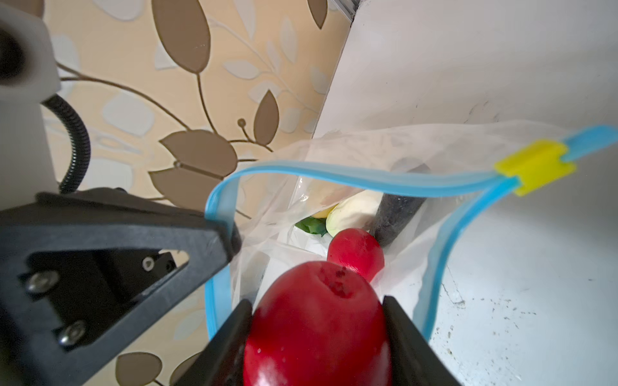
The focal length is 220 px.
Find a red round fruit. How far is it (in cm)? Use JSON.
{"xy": [318, 338], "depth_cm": 7.0}
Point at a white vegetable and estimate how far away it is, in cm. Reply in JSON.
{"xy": [351, 210], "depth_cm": 27.9}
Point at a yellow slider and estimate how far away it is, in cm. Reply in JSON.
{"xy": [534, 167], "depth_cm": 5.7}
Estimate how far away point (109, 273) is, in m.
0.097
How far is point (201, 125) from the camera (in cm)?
41.5
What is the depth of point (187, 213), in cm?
8.9
